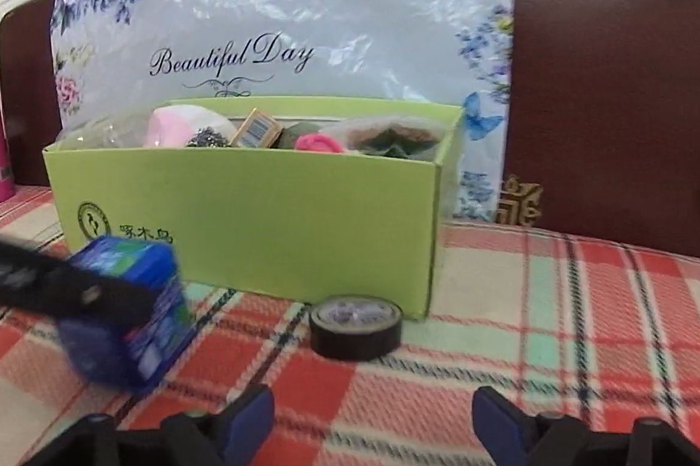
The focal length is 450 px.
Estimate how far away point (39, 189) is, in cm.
44.7
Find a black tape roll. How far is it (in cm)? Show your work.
Pixel: (347, 326)
Edge pixels: (310, 328), (401, 328)
Size in pixels = 401 - 310 = 91 px
Actual size ≈ 4.4 cm
Depth = focal length × actual size / size in pixels = 450 × 4.4 / 91 = 21.8 cm
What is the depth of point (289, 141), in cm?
27.4
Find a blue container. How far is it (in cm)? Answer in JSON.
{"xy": [133, 362], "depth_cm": 17.3}
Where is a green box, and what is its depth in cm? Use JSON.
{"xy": [301, 225], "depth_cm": 22.3}
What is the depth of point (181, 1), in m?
0.320
